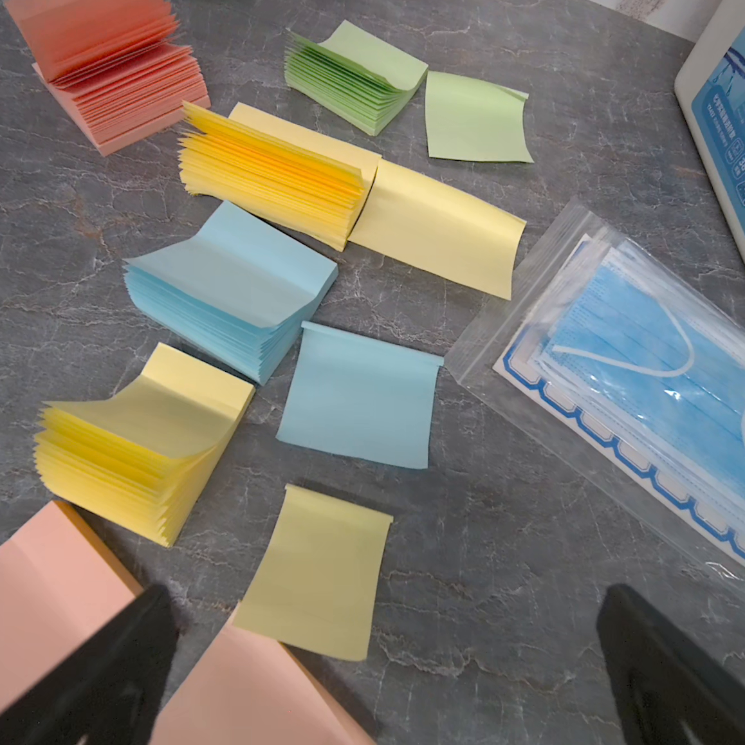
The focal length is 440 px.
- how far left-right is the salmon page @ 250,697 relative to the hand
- 5.7 cm left, roughly.
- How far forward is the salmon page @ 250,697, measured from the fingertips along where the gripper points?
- Approximately 4.0 cm.
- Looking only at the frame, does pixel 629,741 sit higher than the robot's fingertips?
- No.
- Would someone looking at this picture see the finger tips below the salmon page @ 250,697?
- No.
